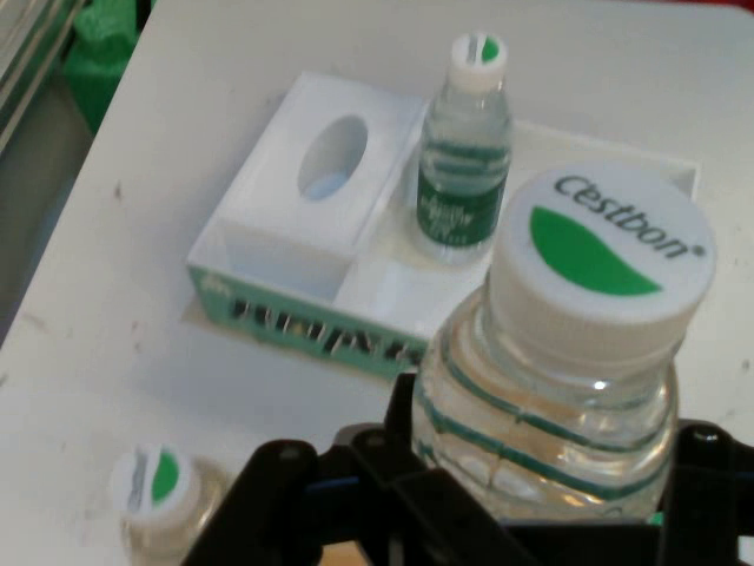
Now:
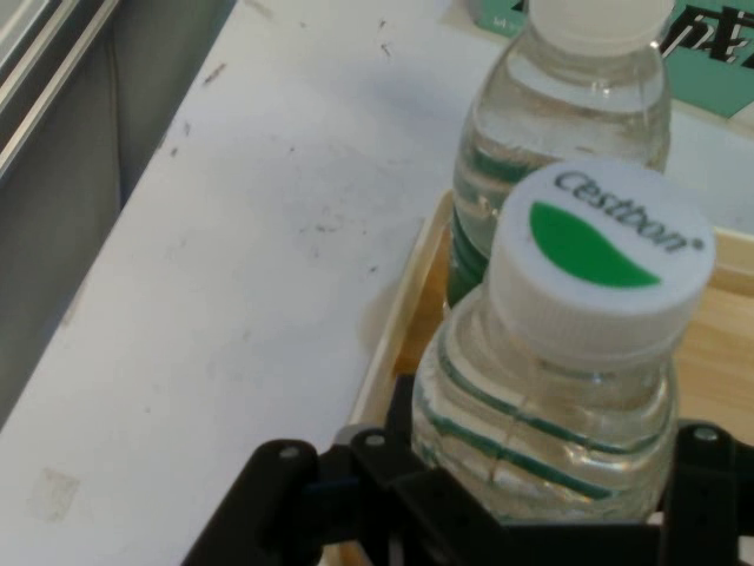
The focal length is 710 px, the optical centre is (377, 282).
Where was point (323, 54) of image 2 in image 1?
[83, 377]
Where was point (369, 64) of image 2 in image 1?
[120, 382]
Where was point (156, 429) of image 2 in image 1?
out of view
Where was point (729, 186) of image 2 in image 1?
hidden
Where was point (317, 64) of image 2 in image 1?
[78, 387]
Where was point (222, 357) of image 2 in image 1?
out of view
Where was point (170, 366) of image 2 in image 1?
out of view
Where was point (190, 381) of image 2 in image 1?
out of view
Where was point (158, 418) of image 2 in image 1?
out of view
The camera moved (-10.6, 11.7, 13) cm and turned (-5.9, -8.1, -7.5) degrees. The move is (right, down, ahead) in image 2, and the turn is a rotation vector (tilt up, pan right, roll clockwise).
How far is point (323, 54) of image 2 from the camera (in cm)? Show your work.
Match in image 1: (83, 377)
Lens distortion: small
Without the rotation = (83, 377) rotated by (5.9, 8.1, 7.5) degrees = (191, 270)
Parallax in y = 270 − 54 = 216 px
Pixels from centre = 270 − 282 = -12 px
Depth = (focal length × move down − pixels from centre × move ahead) / parallax = (710 × 11.7 − (-12) × 13) / 216 = (8307 − (-156)) / 216 = 8463 / 216 = 39.2 cm
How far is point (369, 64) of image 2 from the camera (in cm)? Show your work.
Match in image 1: (120, 382)
Lens distortion: small
Without the rotation = (120, 382) rotated by (5.9, 8.1, 7.5) degrees = (224, 280)
Parallax in y = 280 − 64 = 216 px
Pixels from centre = 280 − 282 = -2 px
Depth = (focal length × move down − pixels from centre × move ahead) / parallax = (710 × 11.7 − (-2) × 13) / 216 = (8307 − (-26)) / 216 = 8333 / 216 = 38.6 cm
